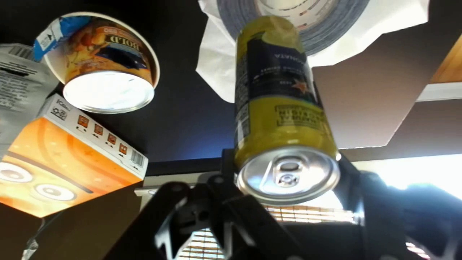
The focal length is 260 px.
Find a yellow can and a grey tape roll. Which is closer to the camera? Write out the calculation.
Yellow can: at (286, 148), depth ≈ 12.8 cm
Grey tape roll: at (238, 11), depth ≈ 26.8 cm
Depths: 12.8 < 26.8
Closer: yellow can
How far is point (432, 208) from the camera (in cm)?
10.6
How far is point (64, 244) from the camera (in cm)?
105.0
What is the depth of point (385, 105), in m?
0.446
